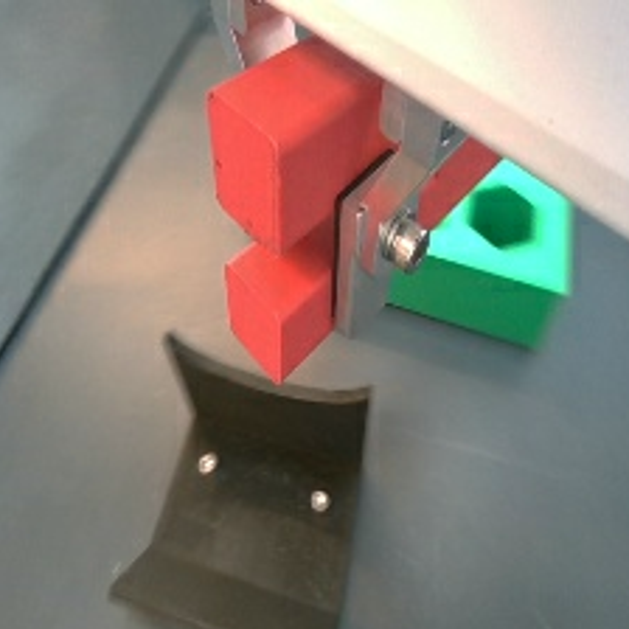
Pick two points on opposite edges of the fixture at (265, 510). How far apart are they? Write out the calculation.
True span ~ 11.7 cm
Opposite edges: (170, 489), (351, 529)
Span in the image = sqrt((351 - 170)**2 + (529 - 489)**2) = 185 px
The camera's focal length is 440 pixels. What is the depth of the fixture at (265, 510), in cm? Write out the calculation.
Depth = focal length * true span / span in the image = 440 * 11.7 / 185 = 27.8 cm
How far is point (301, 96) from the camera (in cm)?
10.6
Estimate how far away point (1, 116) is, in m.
0.371
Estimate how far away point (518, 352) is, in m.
0.325
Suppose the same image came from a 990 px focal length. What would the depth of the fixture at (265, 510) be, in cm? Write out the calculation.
Depth = focal length * true span / span in the image = 990 * 11.7 / 185 = 62.6 cm
